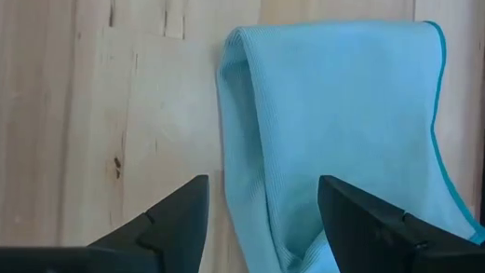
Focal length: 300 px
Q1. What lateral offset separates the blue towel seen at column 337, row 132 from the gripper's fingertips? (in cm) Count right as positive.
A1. 5.2

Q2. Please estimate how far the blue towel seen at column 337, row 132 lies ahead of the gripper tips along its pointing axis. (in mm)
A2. 80

